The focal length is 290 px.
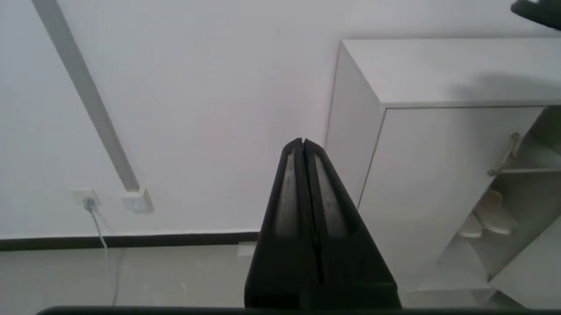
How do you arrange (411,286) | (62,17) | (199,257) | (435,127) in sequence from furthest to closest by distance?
1. (199,257)
2. (411,286)
3. (62,17)
4. (435,127)

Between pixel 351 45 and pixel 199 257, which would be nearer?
pixel 351 45

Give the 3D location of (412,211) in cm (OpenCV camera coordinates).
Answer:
(24.3, 9.4, 52.5)

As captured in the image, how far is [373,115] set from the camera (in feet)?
1.322

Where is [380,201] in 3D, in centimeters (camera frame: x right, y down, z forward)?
(17.3, 7.2, 49.4)

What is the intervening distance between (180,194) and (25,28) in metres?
0.498

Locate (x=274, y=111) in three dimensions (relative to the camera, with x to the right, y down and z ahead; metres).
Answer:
(-0.012, -0.113, 0.669)

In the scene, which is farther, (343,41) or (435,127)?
(343,41)

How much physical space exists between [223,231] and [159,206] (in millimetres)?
223

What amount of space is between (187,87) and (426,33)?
50.6 centimetres

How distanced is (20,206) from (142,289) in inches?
17.17

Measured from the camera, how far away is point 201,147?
72.8cm

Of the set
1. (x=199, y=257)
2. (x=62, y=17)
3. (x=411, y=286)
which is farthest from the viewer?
(x=199, y=257)

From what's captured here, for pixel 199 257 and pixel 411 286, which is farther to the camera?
pixel 199 257

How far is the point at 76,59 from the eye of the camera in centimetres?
56.7

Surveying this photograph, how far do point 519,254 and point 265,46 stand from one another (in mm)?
766

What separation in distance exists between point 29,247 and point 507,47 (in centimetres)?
145.0

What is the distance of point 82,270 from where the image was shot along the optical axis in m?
0.940

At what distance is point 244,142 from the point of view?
0.724 meters

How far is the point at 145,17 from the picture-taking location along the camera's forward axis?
0.529 metres

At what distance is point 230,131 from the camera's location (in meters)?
0.702

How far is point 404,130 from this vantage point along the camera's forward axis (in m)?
0.393

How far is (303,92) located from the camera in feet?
2.102
